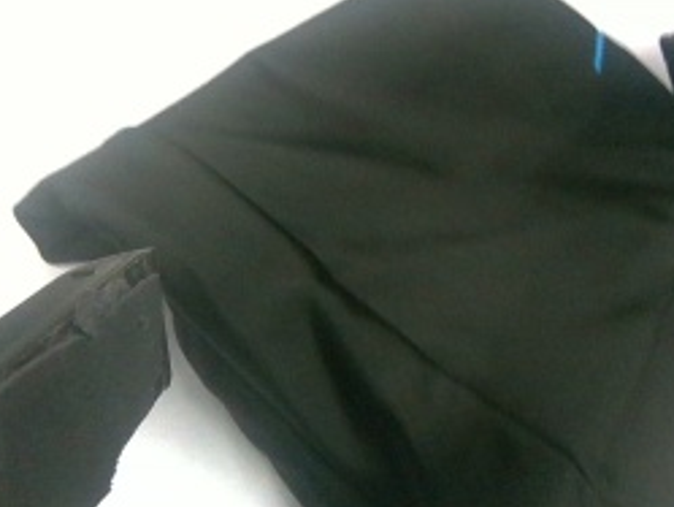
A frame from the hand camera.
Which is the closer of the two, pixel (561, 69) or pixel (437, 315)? pixel (437, 315)
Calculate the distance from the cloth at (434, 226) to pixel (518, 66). 8.8cm
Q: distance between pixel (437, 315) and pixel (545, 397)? 3.8cm
